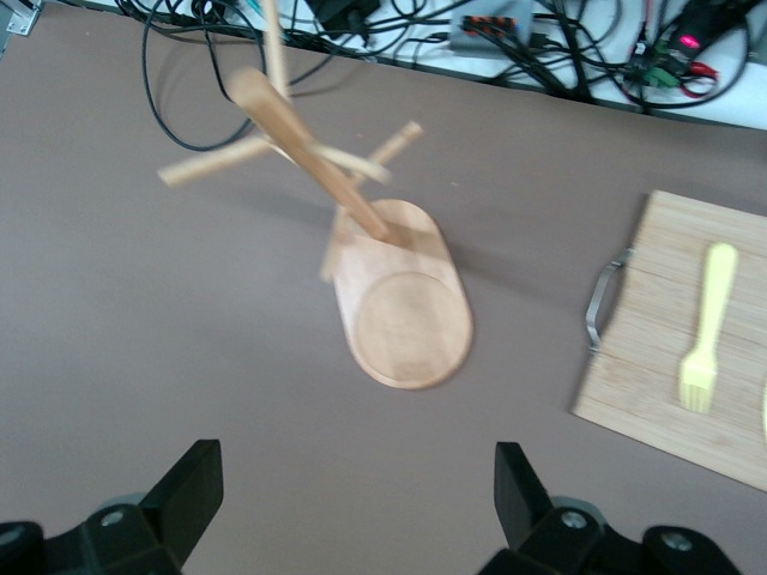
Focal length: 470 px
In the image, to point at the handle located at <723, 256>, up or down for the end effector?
Up.
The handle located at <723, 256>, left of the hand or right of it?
Right.
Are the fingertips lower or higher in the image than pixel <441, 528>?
Higher.
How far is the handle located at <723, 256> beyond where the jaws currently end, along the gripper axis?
276 mm.
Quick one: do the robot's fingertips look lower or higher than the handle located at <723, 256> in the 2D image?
Lower.
